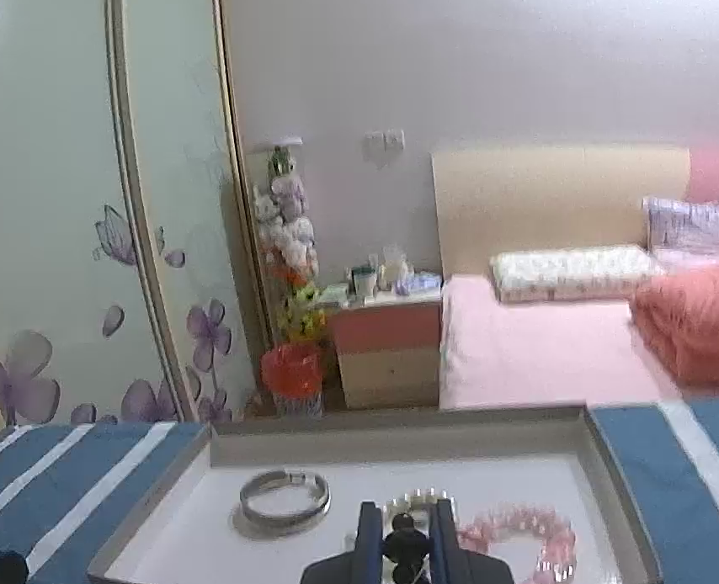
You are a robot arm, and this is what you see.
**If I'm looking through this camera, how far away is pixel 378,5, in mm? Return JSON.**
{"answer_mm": 2138}

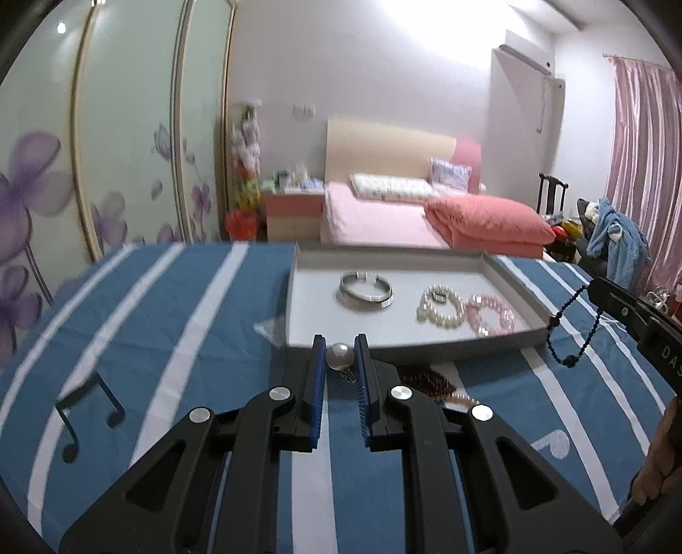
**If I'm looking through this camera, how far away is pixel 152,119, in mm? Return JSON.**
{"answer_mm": 868}

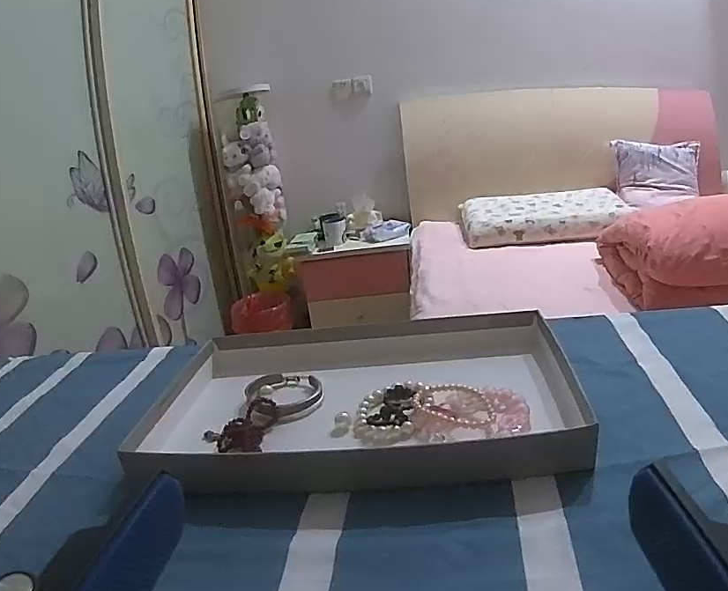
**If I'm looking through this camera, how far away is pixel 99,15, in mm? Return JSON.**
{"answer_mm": 1449}

